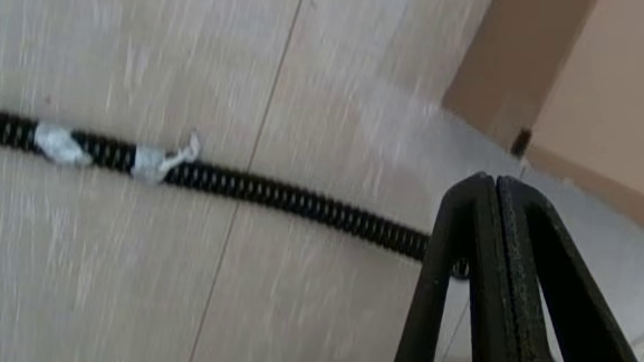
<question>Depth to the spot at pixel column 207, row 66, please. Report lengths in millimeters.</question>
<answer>About 509 mm from the camera.</answer>
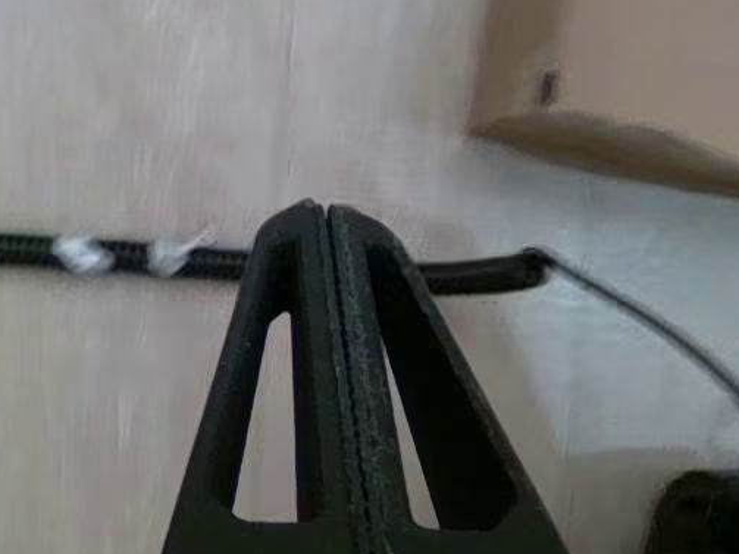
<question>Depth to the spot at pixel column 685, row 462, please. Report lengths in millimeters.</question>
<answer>About 678 mm from the camera.</answer>
